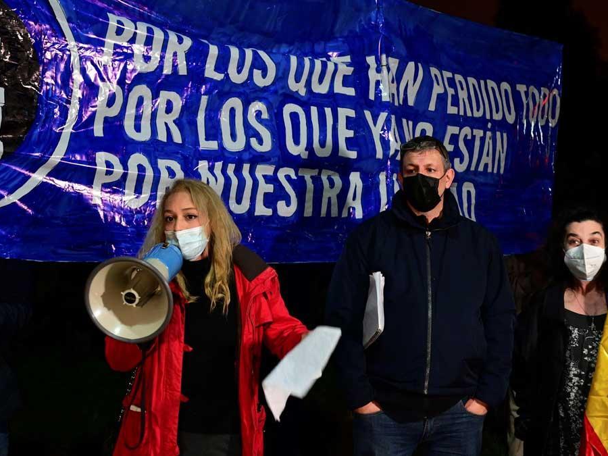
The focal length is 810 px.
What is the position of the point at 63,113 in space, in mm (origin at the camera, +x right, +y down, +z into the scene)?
(-1083, -516, 3625)

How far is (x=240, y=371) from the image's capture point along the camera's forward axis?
300 cm

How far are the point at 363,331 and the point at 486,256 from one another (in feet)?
1.97

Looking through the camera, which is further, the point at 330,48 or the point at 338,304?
the point at 330,48

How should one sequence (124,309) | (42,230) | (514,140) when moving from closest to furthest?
1. (124,309)
2. (42,230)
3. (514,140)

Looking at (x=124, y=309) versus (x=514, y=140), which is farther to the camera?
(x=514, y=140)

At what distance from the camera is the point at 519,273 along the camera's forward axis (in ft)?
18.7

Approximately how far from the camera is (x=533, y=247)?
575 cm

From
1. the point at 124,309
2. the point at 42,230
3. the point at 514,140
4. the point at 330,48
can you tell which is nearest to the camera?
the point at 124,309

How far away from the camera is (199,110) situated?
4.06m

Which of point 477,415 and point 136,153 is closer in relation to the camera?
point 477,415

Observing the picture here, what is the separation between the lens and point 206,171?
4.08 metres

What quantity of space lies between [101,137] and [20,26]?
595 millimetres

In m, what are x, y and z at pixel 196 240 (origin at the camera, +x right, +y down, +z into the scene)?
(-0.41, 0.05, 3.06)

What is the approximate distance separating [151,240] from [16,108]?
89 cm

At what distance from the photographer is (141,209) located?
3.90m

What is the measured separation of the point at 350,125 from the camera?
4.62 meters

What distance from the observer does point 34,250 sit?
359cm

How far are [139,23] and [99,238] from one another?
3.40ft

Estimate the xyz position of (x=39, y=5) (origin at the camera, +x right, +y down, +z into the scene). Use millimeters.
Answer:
(-1155, -971, 3518)

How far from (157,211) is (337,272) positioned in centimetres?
76

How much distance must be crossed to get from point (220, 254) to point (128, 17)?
4.65 feet

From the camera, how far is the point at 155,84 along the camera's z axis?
3.90m
